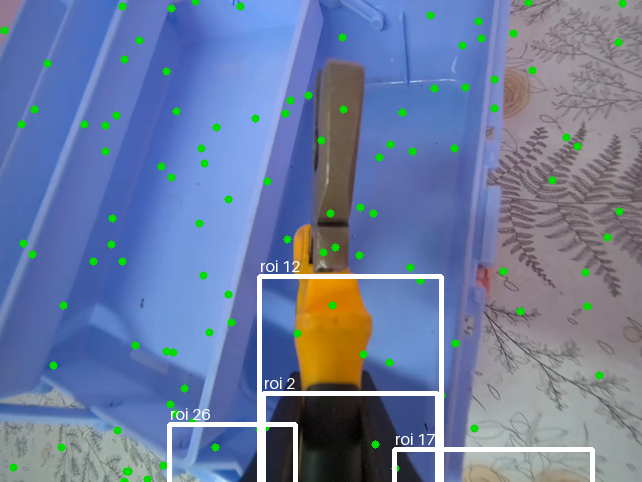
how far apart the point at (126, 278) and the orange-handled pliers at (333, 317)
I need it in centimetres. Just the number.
14.8
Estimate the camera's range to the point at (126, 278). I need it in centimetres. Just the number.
16.4
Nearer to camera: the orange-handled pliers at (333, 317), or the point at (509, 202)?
orange-handled pliers at (333, 317)
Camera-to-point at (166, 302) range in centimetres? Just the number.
15.0
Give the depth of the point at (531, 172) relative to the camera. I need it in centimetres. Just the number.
17.2
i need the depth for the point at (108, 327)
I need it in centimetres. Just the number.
16.2
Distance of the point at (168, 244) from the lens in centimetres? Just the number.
15.7
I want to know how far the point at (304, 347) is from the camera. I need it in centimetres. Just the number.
7.4
